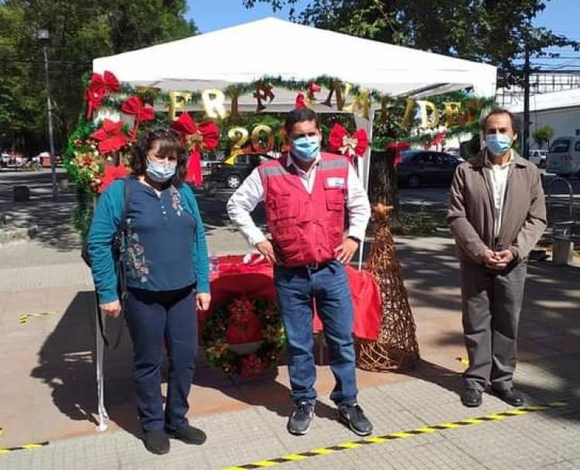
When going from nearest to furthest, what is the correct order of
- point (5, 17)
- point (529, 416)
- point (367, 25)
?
1. point (529, 416)
2. point (367, 25)
3. point (5, 17)

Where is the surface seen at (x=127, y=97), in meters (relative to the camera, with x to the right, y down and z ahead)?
(-1.13, -0.96, 4.33)

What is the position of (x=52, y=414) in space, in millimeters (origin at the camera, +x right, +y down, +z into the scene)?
(-1567, 1184, 4102)

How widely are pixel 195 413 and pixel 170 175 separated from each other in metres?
1.63

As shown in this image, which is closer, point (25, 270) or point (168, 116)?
point (168, 116)

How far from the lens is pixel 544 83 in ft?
213

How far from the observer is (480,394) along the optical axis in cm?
405

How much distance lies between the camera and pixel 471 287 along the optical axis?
13.1ft

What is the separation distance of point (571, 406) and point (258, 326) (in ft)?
6.98

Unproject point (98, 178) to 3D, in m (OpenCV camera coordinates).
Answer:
(-1.26, -0.37, 4.09)

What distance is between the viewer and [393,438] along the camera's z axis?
3.61 meters

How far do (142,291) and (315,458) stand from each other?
4.27 ft

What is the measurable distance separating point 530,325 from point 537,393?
1.67m

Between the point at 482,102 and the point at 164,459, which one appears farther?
the point at 482,102

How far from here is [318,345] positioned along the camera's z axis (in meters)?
5.13

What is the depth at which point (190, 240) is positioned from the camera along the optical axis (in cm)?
341

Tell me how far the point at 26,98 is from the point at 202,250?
43631mm

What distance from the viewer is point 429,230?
39.7 feet

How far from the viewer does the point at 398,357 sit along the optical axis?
464 centimetres

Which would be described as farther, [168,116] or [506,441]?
[168,116]

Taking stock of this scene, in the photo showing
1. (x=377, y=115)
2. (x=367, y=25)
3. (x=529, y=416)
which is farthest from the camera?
(x=367, y=25)

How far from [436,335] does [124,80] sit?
3422 mm

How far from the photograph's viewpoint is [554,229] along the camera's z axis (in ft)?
32.9
